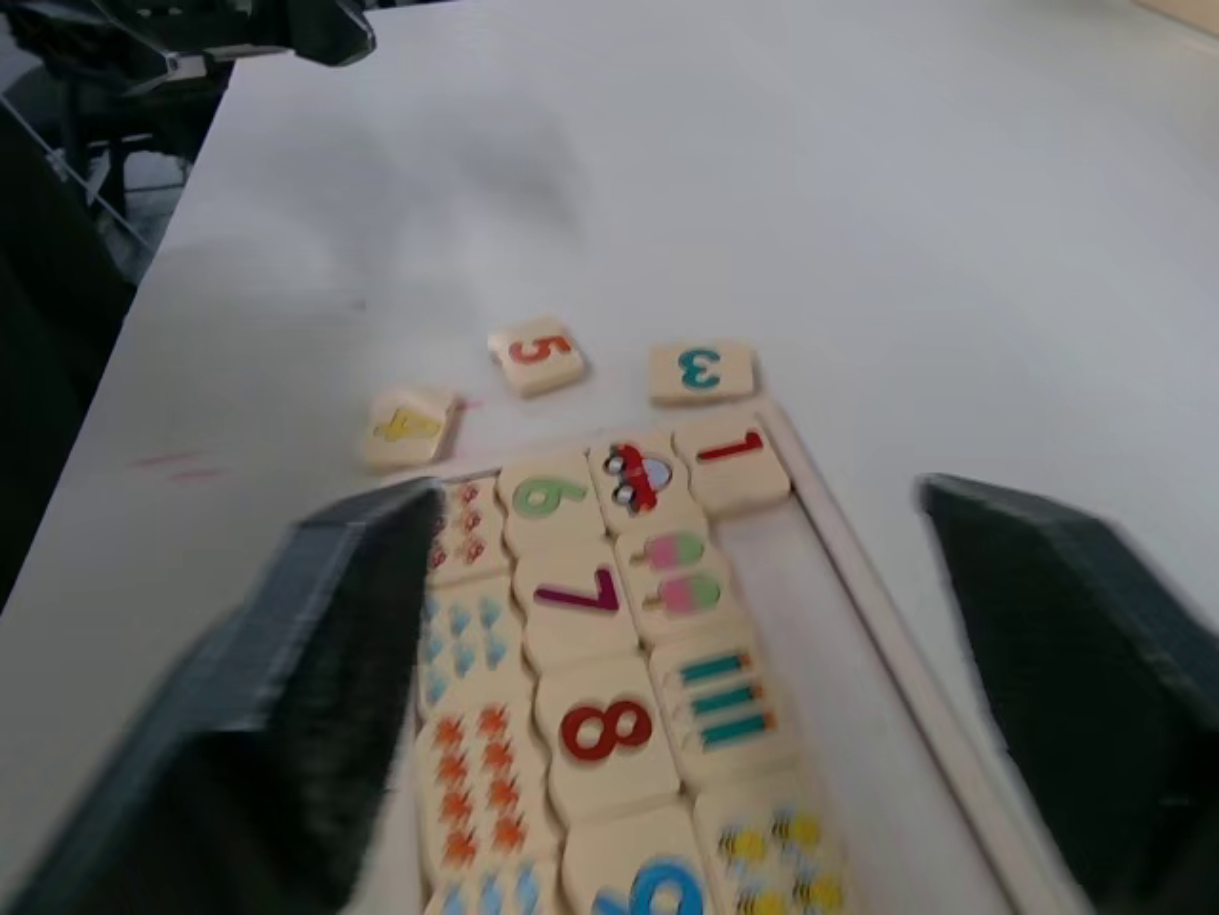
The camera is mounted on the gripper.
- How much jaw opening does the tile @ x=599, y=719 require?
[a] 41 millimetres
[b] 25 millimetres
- [b]
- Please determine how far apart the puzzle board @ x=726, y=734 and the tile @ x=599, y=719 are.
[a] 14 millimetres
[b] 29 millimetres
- [b]
